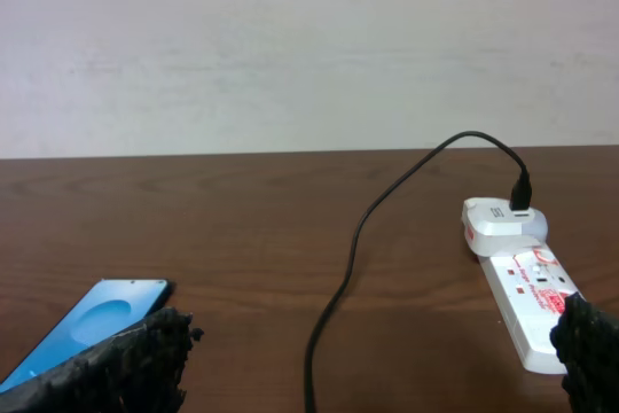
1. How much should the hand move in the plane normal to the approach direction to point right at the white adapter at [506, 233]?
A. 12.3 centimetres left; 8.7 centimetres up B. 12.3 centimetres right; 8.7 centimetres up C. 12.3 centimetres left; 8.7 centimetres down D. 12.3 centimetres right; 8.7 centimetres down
D.
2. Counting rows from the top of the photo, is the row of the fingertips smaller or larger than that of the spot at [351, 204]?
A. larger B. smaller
A.
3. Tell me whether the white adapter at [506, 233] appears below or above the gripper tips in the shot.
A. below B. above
B.
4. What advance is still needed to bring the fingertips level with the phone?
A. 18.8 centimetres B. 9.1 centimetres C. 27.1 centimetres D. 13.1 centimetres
A.
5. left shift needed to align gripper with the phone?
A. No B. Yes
B.
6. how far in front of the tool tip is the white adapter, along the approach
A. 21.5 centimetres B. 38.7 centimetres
A.
